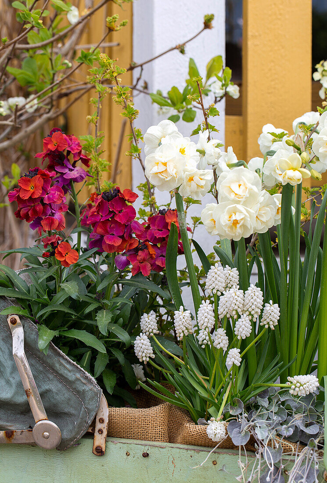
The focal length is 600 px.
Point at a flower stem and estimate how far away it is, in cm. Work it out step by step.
Pixel: (187, 251)
Opposite edges: (177, 192), (197, 313)
Span in pixels = sqrt((197 - 177)**2 + (313 - 192)**2) = 123 px
Real span ~ 13.6 cm
Distance from the camera = focal length * real span / span in pixels = 600 * 13.6 / 123 = 66.3 cm
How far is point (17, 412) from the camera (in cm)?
66.5
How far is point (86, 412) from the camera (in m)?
0.635
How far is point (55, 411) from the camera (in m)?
0.655
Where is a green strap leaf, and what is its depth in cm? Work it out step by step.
Pixel: (173, 266)
Opposite edges: (171, 223), (177, 309)
Span in pixels = sqrt((177 - 171)**2 + (309 - 223)**2) = 86 px
Real span ~ 9.8 cm
Distance from the camera = focal length * real span / span in pixels = 600 * 9.8 / 86 = 68.4 cm
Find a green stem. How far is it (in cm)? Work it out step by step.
Pixel: (296, 281)
Opposite edges: (292, 374), (300, 183)
Span in pixels = sqrt((300 - 292)**2 + (374 - 183)**2) = 191 px
Real span ~ 20.9 cm
Distance from the camera = focal length * real span / span in pixels = 600 * 20.9 / 191 = 65.7 cm
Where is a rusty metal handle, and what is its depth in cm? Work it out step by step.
Pixel: (34, 398)
Opposite edges: (9, 315), (50, 448)
Span in pixels = sqrt((50 - 9)**2 + (448 - 315)**2) = 139 px
Real span ~ 14.1 cm
Distance from the camera = focal length * real span / span in pixels = 600 * 14.1 / 139 = 60.9 cm
